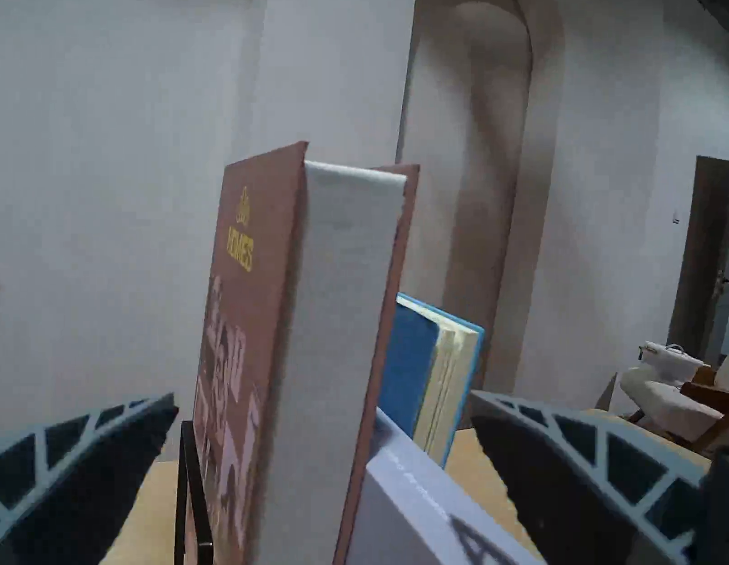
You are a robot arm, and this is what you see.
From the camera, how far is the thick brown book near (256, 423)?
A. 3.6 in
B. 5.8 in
B
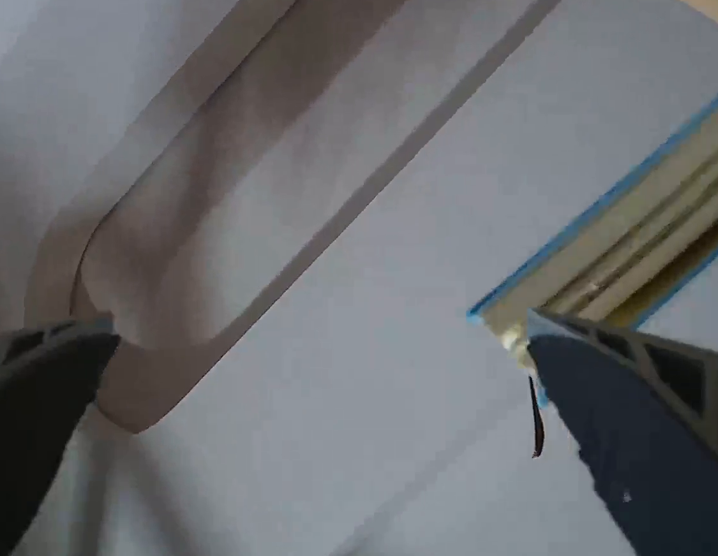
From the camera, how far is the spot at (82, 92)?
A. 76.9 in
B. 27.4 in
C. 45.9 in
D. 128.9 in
A
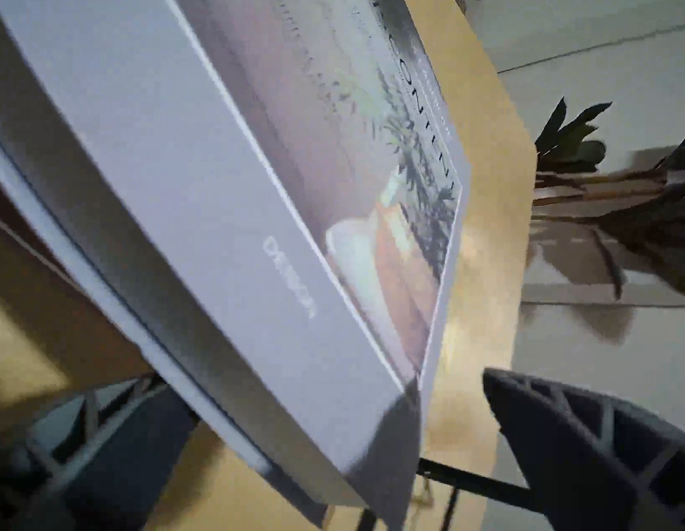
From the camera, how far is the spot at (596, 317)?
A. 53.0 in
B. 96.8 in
A
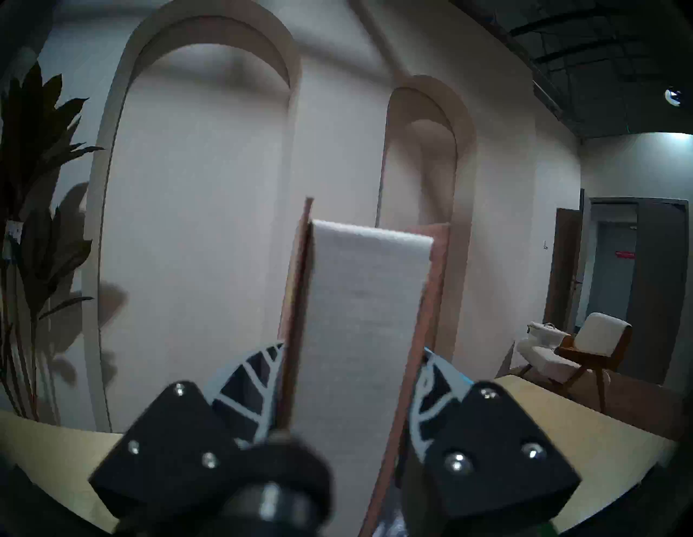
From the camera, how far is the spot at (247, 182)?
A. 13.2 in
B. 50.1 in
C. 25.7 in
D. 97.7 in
B
